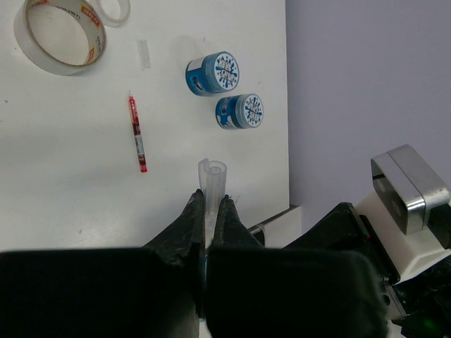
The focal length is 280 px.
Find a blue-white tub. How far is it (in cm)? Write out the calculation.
Pixel: (213, 74)
Edges: (186, 81), (238, 68)
Size in the image = sqrt((238 - 186)**2 + (81 - 68)**2) = 54 px
True size ~ 9.3 cm
Depth = focal length * true size / size in the image = 280 * 9.3 / 54 = 48.2 cm
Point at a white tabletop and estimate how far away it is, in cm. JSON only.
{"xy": [70, 197], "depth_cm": 35.9}
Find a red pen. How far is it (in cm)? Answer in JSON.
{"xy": [137, 134], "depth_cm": 41.6}
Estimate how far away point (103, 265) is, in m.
0.03
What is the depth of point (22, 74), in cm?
31.2
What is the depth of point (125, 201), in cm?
41.7
